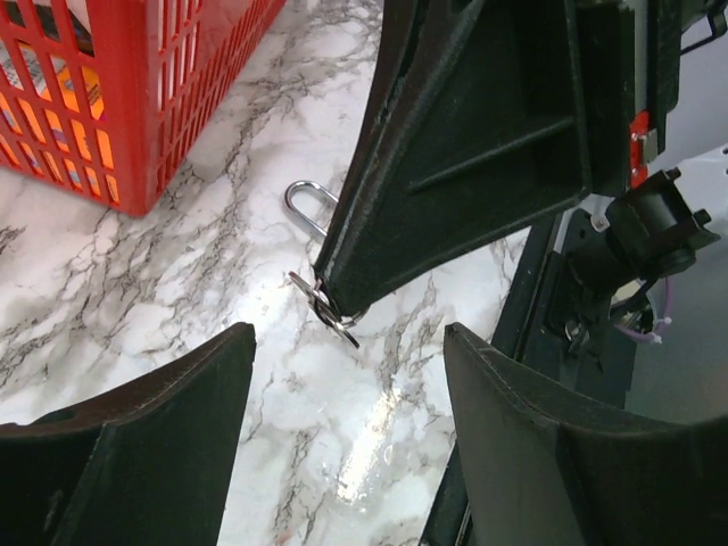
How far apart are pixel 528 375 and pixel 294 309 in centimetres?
29.6

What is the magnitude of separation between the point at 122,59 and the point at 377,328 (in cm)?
26.9

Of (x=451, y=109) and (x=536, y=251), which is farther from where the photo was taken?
(x=536, y=251)

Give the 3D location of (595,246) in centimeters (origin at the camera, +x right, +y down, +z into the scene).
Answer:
(24.7, -3.5, 47.9)

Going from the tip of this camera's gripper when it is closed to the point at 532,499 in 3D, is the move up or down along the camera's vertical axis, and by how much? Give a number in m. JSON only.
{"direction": "down", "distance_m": 0.016}

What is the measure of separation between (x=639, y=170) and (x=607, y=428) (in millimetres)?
88

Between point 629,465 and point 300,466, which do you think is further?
point 300,466

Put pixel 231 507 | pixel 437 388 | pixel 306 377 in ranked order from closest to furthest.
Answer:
pixel 231 507, pixel 306 377, pixel 437 388

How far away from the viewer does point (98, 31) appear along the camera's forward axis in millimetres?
201

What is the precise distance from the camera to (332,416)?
348 mm

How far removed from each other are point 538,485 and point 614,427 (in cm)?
1.4

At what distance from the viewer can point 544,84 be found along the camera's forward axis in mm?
117

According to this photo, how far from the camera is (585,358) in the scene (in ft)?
1.510

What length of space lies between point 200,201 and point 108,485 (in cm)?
36.0

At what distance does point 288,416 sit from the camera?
0.336m

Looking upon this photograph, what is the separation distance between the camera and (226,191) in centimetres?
40.9

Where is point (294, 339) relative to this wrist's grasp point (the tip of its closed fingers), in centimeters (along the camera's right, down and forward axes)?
(-5.3, 3.1, 21.6)

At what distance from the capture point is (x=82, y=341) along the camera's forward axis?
310mm

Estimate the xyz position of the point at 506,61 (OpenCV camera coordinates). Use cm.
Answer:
(3.7, -5.7, 11.7)

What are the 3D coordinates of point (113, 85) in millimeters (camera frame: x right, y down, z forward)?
(-132, -100, 230)

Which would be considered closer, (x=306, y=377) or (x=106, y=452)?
(x=106, y=452)

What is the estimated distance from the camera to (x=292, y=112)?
1.590 ft

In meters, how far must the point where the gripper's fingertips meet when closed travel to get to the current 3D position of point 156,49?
0.187

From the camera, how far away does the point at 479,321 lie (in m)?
0.441

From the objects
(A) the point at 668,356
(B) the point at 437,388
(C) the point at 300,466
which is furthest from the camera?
(A) the point at 668,356

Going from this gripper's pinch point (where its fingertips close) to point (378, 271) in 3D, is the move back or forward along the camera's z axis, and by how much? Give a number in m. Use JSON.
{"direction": "back", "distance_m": 0.030}

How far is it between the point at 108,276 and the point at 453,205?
1.011ft
